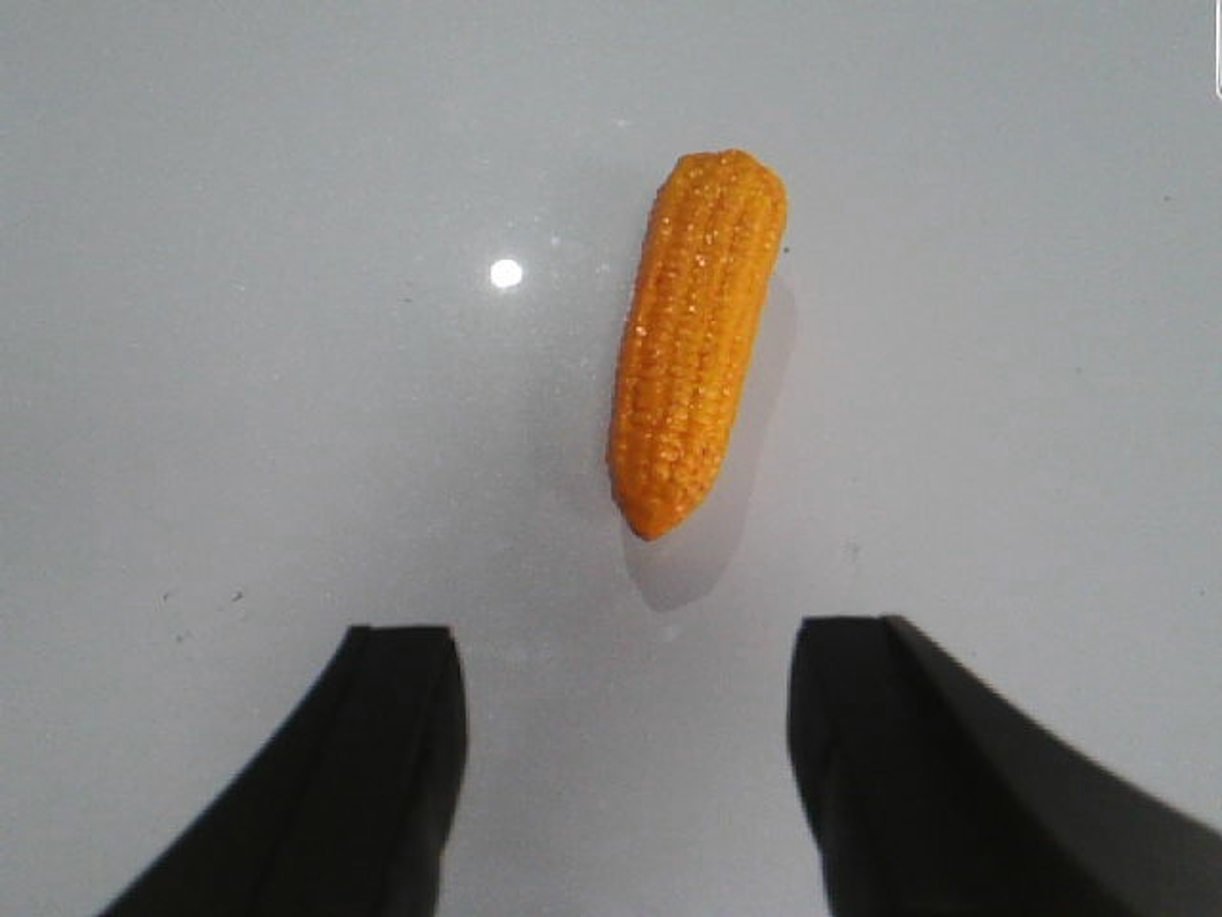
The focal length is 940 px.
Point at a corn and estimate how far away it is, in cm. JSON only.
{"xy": [711, 247], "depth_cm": 30.5}
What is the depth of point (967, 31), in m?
0.390
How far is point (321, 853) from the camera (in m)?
0.074
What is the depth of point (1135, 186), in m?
0.360
